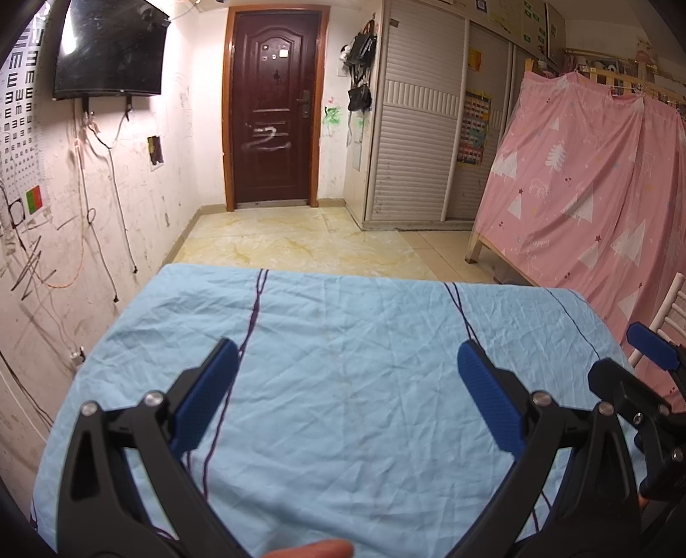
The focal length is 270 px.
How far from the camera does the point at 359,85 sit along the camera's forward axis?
1.62 m

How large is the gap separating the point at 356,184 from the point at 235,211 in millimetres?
1195

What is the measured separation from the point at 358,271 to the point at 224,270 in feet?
4.71

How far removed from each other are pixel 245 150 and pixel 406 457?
8.480 feet

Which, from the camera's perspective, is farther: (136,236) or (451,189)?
(451,189)

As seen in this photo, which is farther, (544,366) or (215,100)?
(215,100)

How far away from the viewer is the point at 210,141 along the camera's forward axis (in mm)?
1989

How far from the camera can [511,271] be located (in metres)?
1.63

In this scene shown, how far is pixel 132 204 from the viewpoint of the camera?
1.05 meters

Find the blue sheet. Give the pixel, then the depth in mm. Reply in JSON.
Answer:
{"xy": [344, 344], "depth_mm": 214}

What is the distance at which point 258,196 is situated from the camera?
245.3cm

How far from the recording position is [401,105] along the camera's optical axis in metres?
1.65

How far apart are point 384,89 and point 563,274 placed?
1.68 meters

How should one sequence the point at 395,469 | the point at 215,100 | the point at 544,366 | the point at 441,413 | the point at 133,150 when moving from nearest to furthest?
1. the point at 395,469
2. the point at 441,413
3. the point at 544,366
4. the point at 133,150
5. the point at 215,100

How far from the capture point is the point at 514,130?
4.268 ft

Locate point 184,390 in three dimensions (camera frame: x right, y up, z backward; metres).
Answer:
(-0.048, -0.034, -0.066)

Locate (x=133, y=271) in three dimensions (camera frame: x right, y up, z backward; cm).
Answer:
(-108.9, 2.9, -108.2)

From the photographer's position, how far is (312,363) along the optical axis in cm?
19.6
